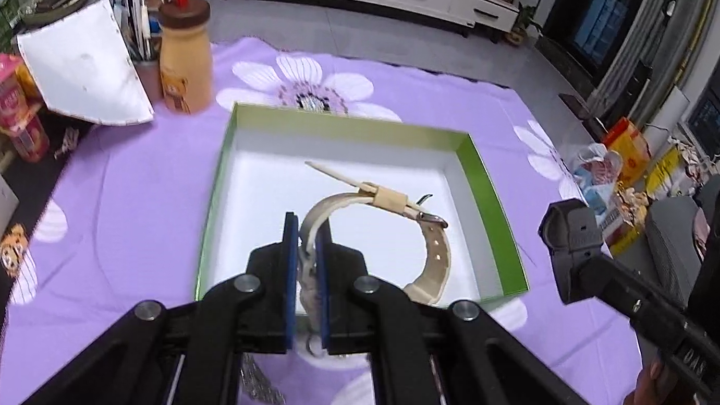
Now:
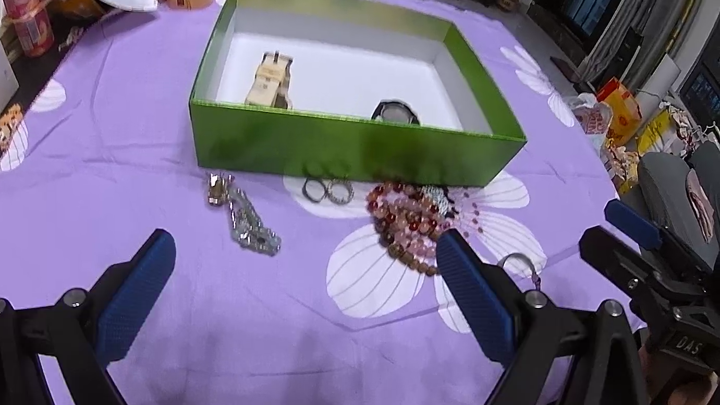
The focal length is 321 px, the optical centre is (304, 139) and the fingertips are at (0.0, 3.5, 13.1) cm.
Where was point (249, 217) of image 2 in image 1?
[256, 377]
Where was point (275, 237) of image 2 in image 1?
[280, 394]
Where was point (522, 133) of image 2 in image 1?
[525, 283]
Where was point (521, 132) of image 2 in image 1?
[524, 283]
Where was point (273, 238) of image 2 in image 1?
[279, 396]
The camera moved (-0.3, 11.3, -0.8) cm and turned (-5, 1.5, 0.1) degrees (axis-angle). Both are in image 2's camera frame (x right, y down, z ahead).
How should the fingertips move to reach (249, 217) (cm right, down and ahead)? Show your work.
Same point in image 1: (256, 377)
Lens distortion: too large to triangulate
Estimated depth ≈ 21.8 cm
Right of the camera = (x − centre x) × depth / focal length = (249 − 304) × 21.8 / 321 = -3.7 cm
Down from the camera = (y − centre y) × depth / focal length = (217 − 139) × 21.8 / 321 = 5.3 cm
From the fingertips = (right, down, depth) − fingertips = (-3.7, 5.3, 21.8) − (0.0, 3.5, 13.1) = (-3.7, 1.8, 8.7) cm
Is that point where the fingertips would close? no
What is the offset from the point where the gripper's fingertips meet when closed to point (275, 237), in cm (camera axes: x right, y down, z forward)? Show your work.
Same point in image 1: (280, 394)
Lens distortion: too large to triangulate
Estimated depth ≈ 21.7 cm
Right of the camera ≈ -2.1 cm
Down from the camera ≈ 6.8 cm
From the fingertips = (right, down, depth) − fingertips = (-2.1, 6.8, 21.7) − (0.0, 3.5, 13.1) = (-2.1, 3.3, 8.6) cm
Is that point where the fingertips would close? no
